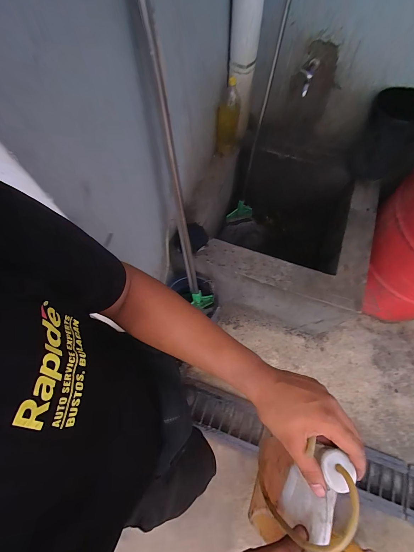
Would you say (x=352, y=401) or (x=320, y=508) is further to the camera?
(x=352, y=401)

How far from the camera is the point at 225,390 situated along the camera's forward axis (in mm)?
1363

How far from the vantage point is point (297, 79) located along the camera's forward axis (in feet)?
3.560

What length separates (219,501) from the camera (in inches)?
46.53

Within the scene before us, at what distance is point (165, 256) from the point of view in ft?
3.860

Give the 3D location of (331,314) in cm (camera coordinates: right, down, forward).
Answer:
(53.7, 16.4, 112.2)

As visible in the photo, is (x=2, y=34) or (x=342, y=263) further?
(x=342, y=263)

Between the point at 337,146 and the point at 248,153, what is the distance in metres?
0.454

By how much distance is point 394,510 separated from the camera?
3.827 ft

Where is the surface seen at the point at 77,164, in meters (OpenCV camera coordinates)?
(-0.427, -0.370, 0.860)

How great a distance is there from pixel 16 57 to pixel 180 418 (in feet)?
2.370

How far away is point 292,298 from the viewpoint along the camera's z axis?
1.118 meters

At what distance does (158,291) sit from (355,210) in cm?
119.6

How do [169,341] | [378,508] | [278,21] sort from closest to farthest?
[169,341] → [278,21] → [378,508]

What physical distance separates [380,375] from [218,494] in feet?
3.301

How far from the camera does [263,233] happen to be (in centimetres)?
171.5

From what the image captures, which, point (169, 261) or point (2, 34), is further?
point (169, 261)

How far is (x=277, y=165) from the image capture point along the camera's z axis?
4.862 ft

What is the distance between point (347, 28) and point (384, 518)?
201.9 centimetres

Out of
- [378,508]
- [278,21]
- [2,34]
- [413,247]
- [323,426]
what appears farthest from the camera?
[378,508]

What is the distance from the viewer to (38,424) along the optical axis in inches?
7.14

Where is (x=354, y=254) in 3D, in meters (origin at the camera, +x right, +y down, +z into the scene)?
(0.625, -0.090, 1.105)

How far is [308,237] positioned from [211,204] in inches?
27.43
